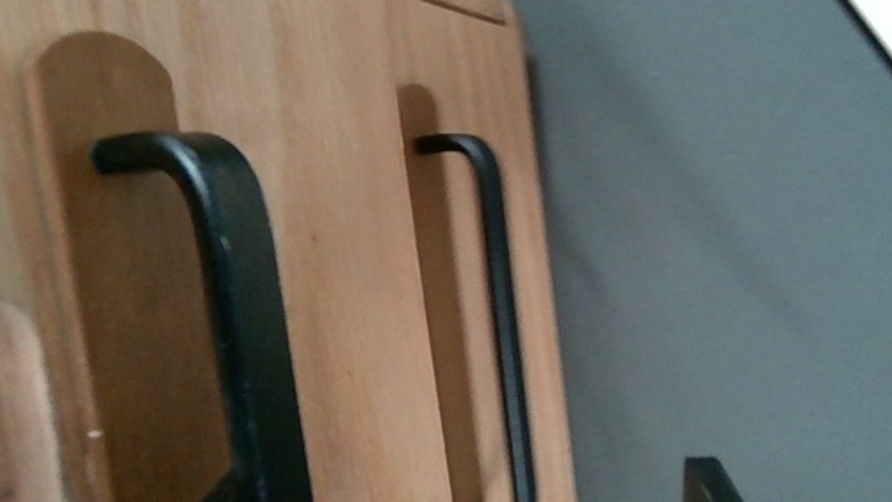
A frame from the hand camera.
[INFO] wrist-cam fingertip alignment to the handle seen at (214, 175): left: 1.7 inches; up: 2.7 inches
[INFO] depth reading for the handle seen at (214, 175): 4.7 inches
